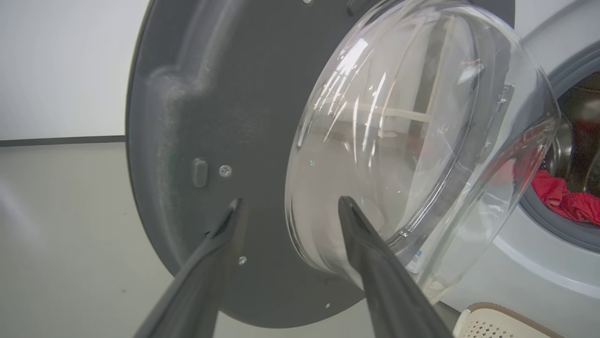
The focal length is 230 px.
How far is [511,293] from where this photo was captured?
474 millimetres

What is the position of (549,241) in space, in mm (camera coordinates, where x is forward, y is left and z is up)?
(411, -473, -118)

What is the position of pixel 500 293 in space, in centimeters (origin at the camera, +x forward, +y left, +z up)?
(48.9, -44.6, -25.3)

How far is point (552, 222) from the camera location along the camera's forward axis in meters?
0.40

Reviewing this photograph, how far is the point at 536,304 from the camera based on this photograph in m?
0.45

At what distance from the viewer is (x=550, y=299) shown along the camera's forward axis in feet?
1.40

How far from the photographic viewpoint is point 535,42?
13.13 inches

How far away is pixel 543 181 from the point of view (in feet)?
1.47

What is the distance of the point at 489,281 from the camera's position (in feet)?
1.63

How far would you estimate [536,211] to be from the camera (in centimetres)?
41.9

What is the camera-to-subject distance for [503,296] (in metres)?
0.49

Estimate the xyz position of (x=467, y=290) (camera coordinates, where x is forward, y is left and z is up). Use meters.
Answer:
(0.531, -0.398, -0.264)
